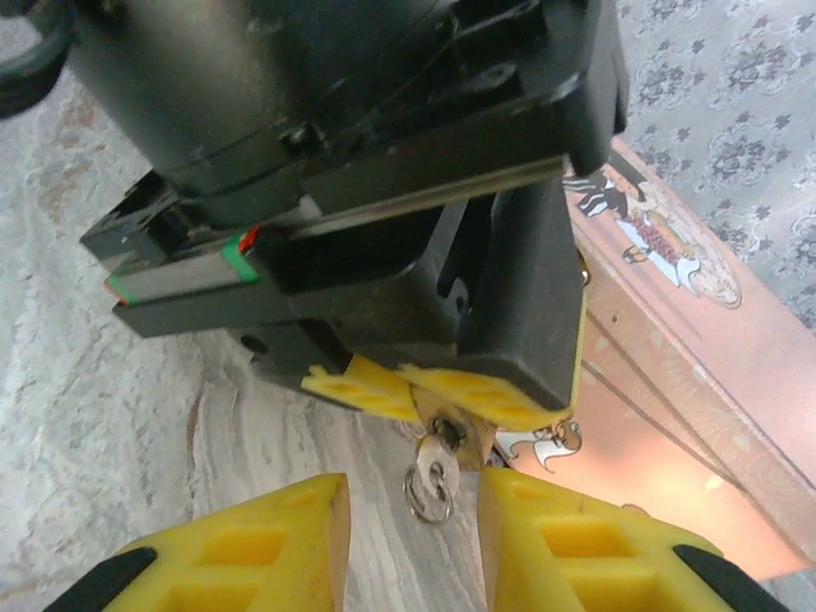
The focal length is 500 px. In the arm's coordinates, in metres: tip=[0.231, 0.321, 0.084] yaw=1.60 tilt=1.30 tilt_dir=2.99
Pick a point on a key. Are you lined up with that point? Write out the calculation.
Key: pixel (436, 466)
Going straight down, the gripper lands at: (285, 594)
Error right in the picture ≈ 0.016 m
Error up in the picture ≈ 0.019 m
Picture right, in the arm's axes = (cos(yaw), sin(yaw)) = (cos(1.60), sin(1.60)) = (-0.029, 1.000)
Picture up, in the arm's axes = (-sin(yaw), cos(yaw)) = (-1.000, -0.029)
Move = error right × picture right + error up × picture up = 0.016 × (-0.029, 1.000) + 0.019 × (-1.000, -0.029) = (-0.019, 0.015) m
Goal = tip + move = (0.231, 0.321) + (-0.019, 0.015) = (0.212, 0.336) m
Length of the move = √((-0.019)² + 0.015²) = 0.024 m
Lined up (within 0.02 m)? 0.024 ≥ 0.02, so no
